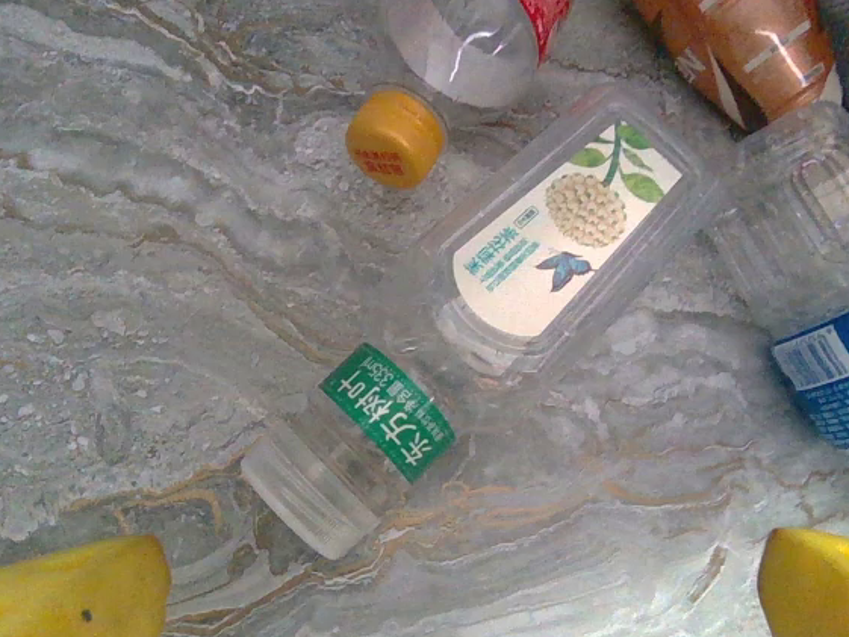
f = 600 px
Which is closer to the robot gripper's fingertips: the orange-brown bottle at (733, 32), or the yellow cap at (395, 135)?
yellow cap
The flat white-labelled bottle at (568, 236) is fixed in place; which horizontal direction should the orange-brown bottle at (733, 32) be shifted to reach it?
left
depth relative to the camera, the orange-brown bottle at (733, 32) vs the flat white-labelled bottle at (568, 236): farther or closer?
farther
